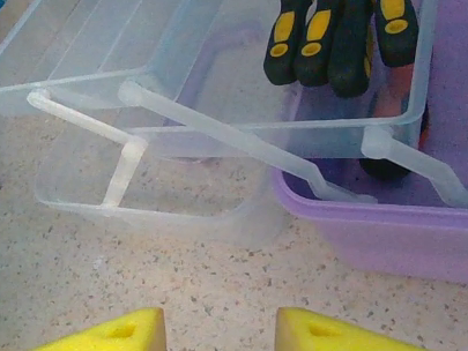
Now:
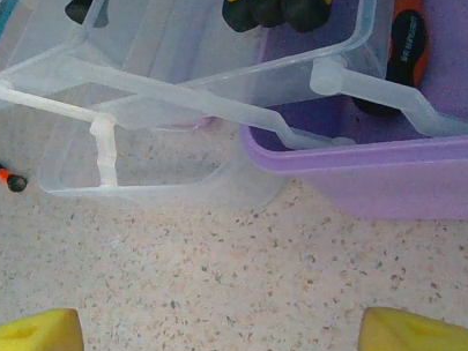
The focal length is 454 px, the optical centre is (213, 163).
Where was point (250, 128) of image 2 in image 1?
[283, 174]
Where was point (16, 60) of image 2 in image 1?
[60, 72]
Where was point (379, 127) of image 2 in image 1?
[375, 189]
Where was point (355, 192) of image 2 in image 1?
[365, 245]
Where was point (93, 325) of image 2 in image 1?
hidden
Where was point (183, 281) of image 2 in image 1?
[170, 308]
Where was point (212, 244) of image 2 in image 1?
[203, 275]
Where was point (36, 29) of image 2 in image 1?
[81, 46]
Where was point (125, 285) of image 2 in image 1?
[105, 307]
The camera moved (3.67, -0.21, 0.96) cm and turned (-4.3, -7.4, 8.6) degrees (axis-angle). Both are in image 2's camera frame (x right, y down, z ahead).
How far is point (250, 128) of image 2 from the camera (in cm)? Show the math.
Match in image 1: (283, 174)
Lens distortion: small
With the camera's turn undone = (283, 174) rotated by (4.3, 7.4, -8.6) degrees = (343, 124)
Shift in x = 343 - 250 = 93 px
Pixels from centre = 343 - 213 = 130 px
Depth = (focal length * move right - pixels from centre * move ahead) / shift = (454 * 3.67 - 130 * 0.96) / 93 = (1666.18 - 124.8) / 93 = 1541.38 / 93 = 16.6 cm
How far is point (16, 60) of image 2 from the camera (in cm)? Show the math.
Match in image 1: (60, 72)
Lens distortion: small
With the camera's turn undone = (60, 72) rotated by (4.3, 7.4, -8.6) degrees = (107, 59)
Shift in x = 107 - 16 = 91 px
Pixels from centre = 107 - 213 = -106 px
Depth = (focal length * move right - pixels from centre * move ahead) / shift = (454 * 3.67 - (-106) * 0.96) / 91 = (1666.18 - (-101.76)) / 91 = 1767.94 / 91 = 19.4 cm
